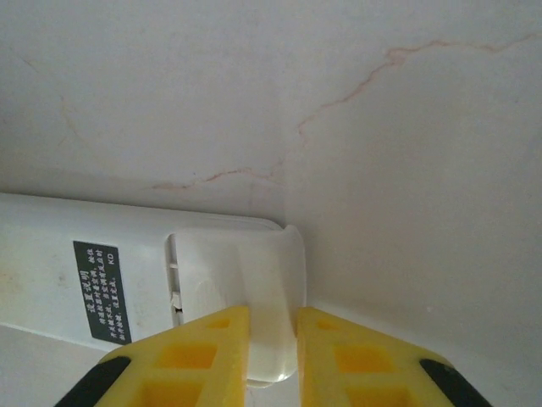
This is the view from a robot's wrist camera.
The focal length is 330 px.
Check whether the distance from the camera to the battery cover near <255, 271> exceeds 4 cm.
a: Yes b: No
a
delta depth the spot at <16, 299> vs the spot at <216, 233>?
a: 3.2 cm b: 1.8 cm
a
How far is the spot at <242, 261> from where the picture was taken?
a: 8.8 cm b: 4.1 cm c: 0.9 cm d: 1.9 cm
a
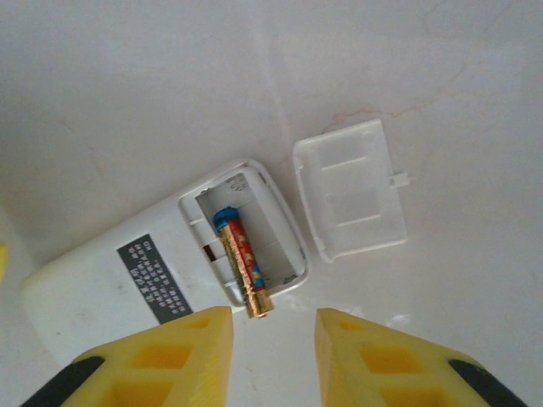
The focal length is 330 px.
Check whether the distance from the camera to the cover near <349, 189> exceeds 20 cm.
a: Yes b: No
b
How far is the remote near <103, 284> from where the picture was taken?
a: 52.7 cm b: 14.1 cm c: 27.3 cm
b
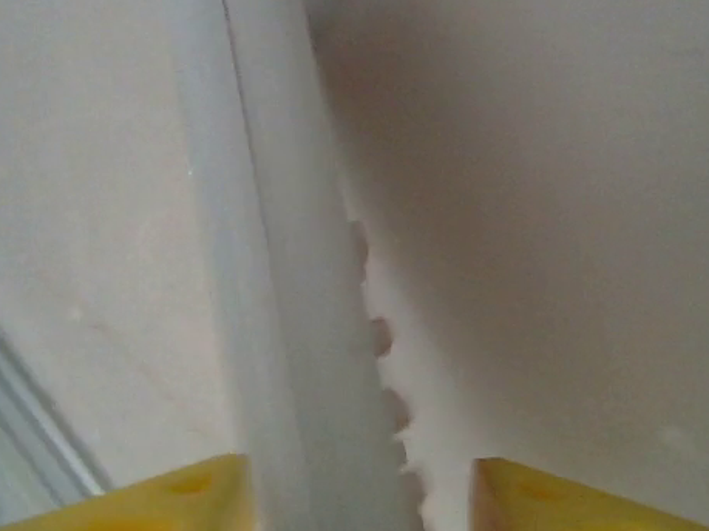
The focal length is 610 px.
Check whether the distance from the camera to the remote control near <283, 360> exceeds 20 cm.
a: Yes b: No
b
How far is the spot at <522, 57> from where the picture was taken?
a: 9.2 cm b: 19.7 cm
a
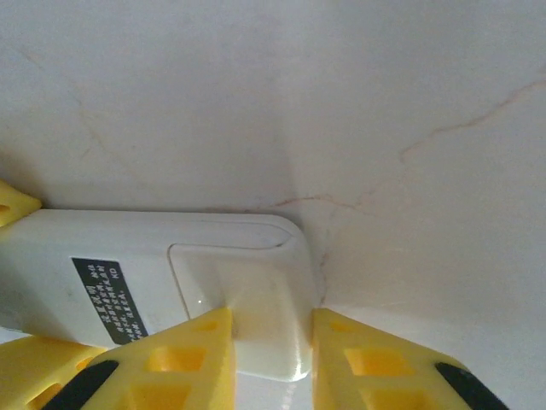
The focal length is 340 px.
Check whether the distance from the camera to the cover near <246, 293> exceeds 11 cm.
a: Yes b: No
b
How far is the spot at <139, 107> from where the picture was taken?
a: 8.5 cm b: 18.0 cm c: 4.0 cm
a
